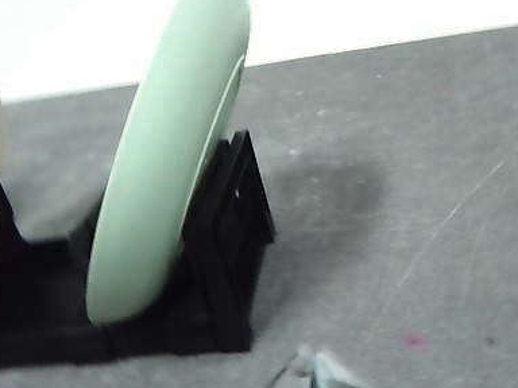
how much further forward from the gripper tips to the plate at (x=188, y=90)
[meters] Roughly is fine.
0.14 m
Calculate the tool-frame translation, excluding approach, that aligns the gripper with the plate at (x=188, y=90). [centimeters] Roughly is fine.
left by 5 cm, up by 4 cm
